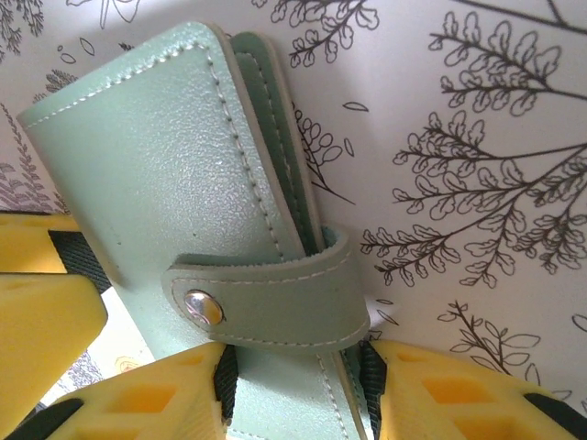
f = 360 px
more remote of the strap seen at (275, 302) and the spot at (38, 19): the spot at (38, 19)
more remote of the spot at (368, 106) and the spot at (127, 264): the spot at (127, 264)
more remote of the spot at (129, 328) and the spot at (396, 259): the spot at (129, 328)
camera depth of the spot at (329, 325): 2.7 inches
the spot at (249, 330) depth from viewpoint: 3.0 inches
